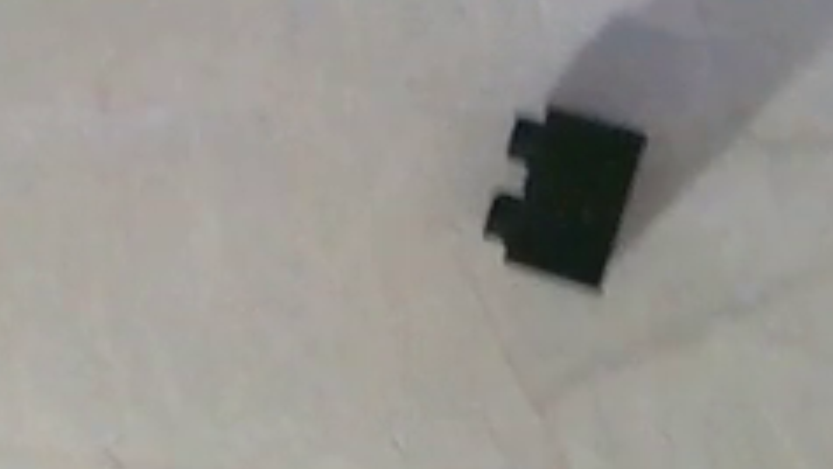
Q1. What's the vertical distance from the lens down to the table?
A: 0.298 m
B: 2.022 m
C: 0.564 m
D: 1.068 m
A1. A

